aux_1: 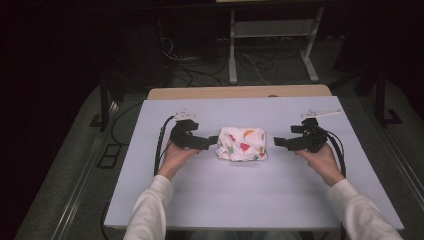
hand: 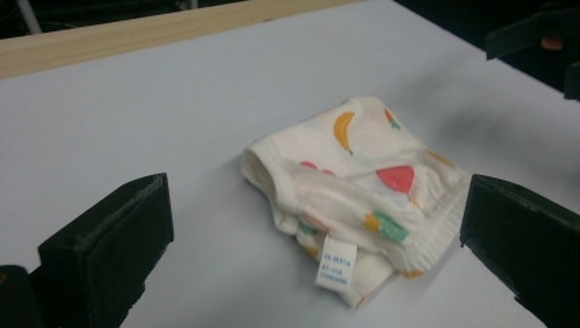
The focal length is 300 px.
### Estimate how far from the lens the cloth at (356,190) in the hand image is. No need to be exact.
7 inches

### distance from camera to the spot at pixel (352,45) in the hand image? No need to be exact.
15 inches

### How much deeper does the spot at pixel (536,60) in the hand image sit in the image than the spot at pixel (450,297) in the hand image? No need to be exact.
12 inches

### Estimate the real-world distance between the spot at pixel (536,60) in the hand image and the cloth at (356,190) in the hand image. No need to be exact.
20 inches

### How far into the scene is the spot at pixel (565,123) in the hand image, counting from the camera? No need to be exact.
15 inches

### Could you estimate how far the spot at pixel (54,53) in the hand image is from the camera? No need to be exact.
11 inches

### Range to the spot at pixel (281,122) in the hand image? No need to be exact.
10 inches

